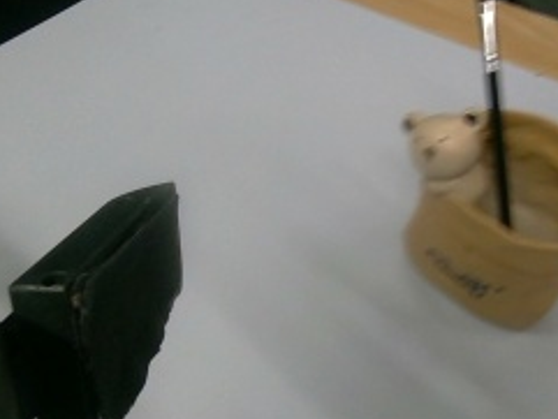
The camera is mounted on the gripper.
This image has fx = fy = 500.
How far does the camera sit from the thin black pen at column 494, row 86 in millimetres?
203
What's the depth of the small tan fabric cup at column 505, row 234 in this frame in millimetres?
182
Which is farther from the spot the photo was taken from, point column 364, row 311 or point column 181, row 207?
point column 181, row 207
Which of these is closer to the viewer: point column 149, row 68 or point column 371, row 343?
point column 371, row 343
Tell me the distance from the camera to point column 12, row 265. (Unit: millimetres)
312
Give me the depth of point column 267, row 413. (Unit: millimetres)
235
